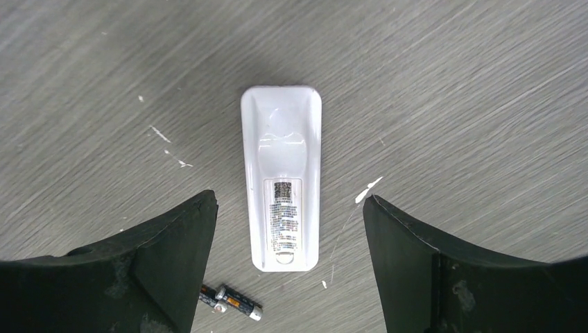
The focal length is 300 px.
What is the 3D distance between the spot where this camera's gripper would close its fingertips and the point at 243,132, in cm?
6.2

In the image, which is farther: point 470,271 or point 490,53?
point 490,53

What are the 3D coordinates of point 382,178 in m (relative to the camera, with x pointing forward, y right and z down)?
(0.214, 0.062, 0.008)

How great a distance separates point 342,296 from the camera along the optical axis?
0.251m

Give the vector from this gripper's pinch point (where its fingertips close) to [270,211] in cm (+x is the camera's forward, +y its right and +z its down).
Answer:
(4.9, -1.3, 1.2)

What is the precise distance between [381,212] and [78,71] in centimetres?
20.0

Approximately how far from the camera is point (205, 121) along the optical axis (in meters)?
0.199

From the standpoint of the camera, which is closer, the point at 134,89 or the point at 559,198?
the point at 134,89

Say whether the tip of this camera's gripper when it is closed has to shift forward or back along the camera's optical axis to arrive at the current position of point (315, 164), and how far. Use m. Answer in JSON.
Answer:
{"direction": "forward", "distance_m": 0.041}

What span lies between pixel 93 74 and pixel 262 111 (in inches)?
4.37

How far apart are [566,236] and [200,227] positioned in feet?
0.906

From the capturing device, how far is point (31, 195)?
0.216m

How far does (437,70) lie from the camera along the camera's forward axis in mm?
189

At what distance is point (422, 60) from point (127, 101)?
0.191 meters

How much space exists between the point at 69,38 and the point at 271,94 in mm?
128

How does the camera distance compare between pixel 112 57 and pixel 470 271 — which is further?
pixel 112 57

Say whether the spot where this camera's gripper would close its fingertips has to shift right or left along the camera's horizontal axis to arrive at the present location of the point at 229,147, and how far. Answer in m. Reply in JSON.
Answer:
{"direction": "left", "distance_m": 0.042}

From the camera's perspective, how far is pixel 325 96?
0.637 ft

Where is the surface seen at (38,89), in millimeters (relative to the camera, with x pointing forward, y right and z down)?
(190, -165, -50)

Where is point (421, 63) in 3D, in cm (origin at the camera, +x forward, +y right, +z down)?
(18.8, 7.9, -6.5)

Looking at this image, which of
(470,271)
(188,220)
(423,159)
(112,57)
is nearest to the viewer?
(470,271)

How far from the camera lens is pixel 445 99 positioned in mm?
195

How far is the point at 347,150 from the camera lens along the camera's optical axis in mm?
207

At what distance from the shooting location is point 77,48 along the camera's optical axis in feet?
0.599

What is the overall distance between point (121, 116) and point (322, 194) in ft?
0.480

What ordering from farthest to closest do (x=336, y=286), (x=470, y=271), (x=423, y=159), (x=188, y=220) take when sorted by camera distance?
(x=336, y=286), (x=423, y=159), (x=188, y=220), (x=470, y=271)

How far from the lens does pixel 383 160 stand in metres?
0.210
